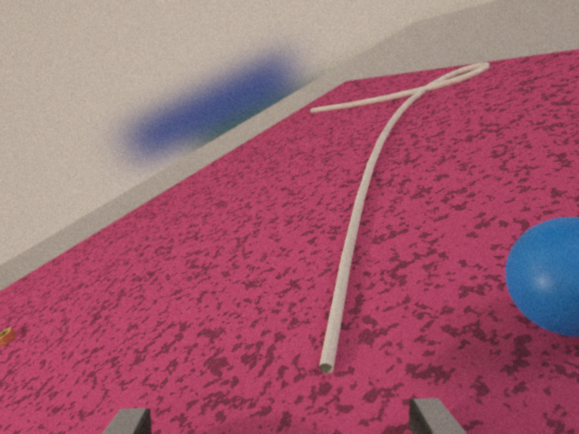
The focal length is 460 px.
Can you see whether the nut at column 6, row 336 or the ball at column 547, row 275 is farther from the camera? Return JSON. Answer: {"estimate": "nut"}
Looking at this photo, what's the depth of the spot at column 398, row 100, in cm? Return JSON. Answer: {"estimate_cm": 47.4}
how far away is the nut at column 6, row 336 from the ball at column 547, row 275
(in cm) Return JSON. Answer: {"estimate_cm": 38.1}
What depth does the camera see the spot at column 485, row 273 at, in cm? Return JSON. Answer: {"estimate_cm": 20.1}
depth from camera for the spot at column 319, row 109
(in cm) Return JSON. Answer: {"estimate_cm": 56.7}
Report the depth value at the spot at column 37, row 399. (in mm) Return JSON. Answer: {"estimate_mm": 270}
